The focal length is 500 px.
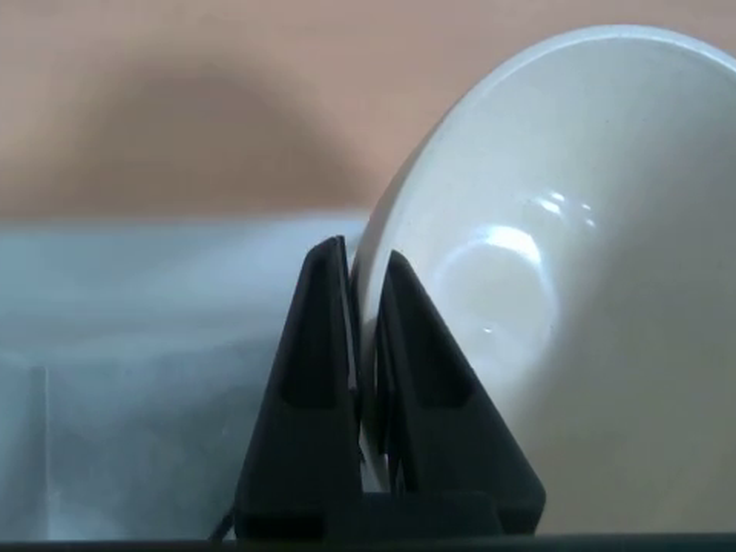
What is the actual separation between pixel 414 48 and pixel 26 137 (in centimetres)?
20.0

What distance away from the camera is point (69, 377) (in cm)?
82.7

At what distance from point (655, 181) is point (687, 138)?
1.5cm

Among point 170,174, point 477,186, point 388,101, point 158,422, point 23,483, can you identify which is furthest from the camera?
point 158,422

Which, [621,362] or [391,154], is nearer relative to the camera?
[621,362]

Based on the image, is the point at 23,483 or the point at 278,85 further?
the point at 23,483

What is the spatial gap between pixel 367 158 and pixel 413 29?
0.095 m

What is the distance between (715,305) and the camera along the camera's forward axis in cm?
15.8

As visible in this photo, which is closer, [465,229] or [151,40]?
[465,229]

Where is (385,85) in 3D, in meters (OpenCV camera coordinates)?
(0.008, -0.100, 0.264)

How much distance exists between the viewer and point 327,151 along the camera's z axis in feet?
0.782

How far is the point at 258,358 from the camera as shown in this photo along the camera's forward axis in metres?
0.960

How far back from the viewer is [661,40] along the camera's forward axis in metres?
0.120

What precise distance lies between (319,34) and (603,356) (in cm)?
20.4

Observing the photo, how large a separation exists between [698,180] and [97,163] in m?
0.209

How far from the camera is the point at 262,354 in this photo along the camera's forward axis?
0.966 metres

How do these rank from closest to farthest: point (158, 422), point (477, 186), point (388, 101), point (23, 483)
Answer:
point (477, 186) < point (388, 101) < point (23, 483) < point (158, 422)

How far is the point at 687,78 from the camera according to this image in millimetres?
130

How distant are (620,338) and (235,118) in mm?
178

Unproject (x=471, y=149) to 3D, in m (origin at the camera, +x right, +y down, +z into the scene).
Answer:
(0.027, -0.034, 0.138)

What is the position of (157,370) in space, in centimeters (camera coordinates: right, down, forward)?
(-39.0, 17.4, 88.5)

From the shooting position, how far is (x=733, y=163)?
14.4 cm

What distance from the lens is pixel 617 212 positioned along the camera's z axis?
164 millimetres
